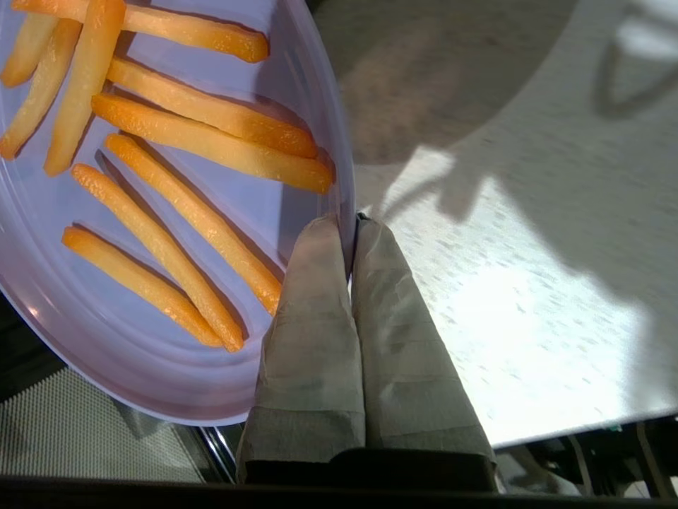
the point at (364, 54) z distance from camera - 23 cm
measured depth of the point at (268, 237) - 15 cm
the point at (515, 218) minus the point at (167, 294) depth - 5 cm
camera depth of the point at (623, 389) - 22 cm
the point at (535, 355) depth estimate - 24 cm
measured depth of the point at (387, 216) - 25 cm
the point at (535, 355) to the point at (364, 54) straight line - 17 cm
